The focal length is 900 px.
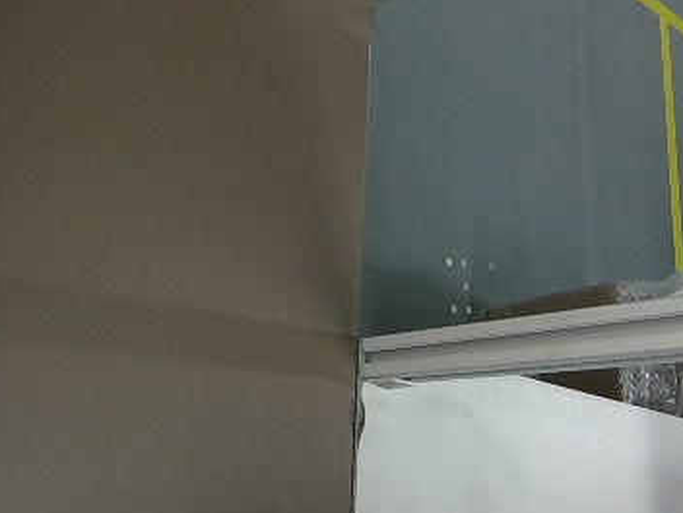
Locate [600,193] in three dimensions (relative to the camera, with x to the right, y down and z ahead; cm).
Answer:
(64.1, -15.7, 230.6)

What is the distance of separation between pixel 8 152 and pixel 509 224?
1591 mm

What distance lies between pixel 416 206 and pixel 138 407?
129.9 cm

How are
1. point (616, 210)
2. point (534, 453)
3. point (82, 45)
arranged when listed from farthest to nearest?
1. point (616, 210)
2. point (534, 453)
3. point (82, 45)

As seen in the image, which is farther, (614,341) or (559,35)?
(559,35)

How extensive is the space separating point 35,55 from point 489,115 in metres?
1.615

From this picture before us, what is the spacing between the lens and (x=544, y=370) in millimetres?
542

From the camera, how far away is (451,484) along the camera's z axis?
0.710 metres

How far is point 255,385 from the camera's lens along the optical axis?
1.905 feet

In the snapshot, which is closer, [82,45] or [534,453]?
[82,45]

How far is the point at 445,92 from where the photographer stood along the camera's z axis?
1.943 m

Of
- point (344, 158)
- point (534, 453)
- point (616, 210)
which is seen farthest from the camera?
point (616, 210)

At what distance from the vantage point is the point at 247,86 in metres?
0.641

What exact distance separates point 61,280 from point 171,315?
0.250ft

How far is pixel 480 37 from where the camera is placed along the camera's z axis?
82.68 inches

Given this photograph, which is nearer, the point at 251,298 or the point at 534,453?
the point at 251,298

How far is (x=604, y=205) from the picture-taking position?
7.547 ft

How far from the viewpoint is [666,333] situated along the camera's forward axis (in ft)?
1.618

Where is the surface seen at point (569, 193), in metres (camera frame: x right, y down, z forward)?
(0.540, -0.150, 2.200)

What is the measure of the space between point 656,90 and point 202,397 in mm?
2426

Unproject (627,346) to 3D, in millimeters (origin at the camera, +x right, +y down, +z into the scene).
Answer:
(154, 49, 503)

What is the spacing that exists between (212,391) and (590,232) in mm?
1803

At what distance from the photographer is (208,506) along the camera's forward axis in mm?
534
